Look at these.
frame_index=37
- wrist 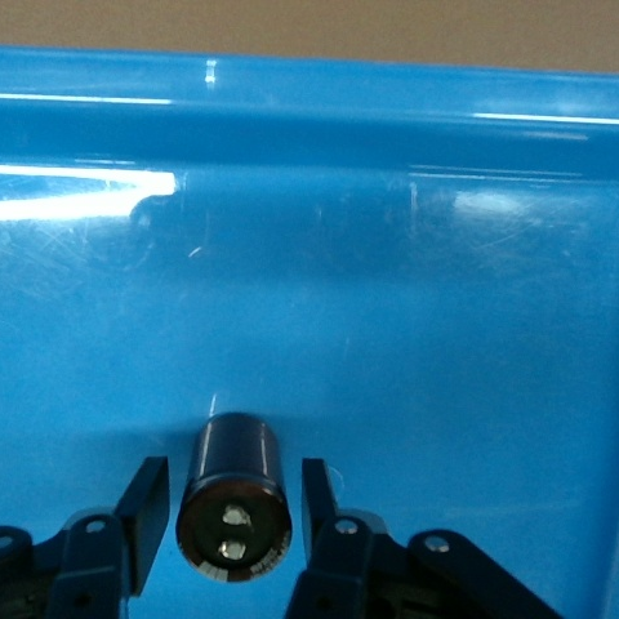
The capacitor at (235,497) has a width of 0.027 metres.
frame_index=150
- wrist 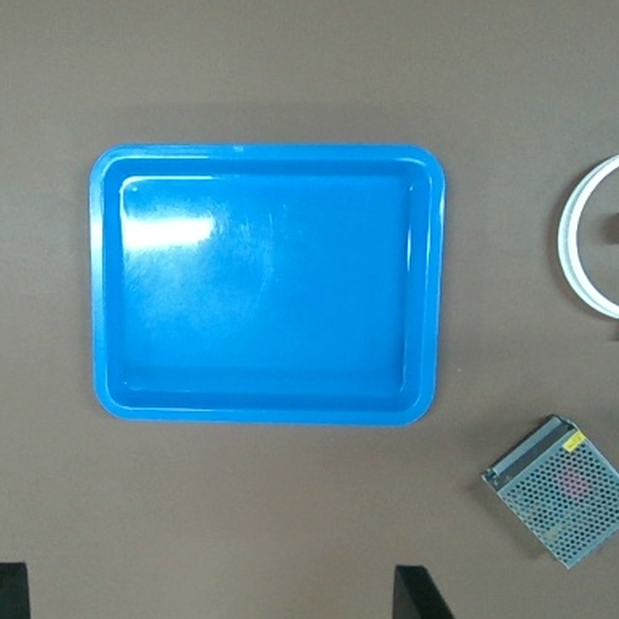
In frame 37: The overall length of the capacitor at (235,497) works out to 0.050 metres.
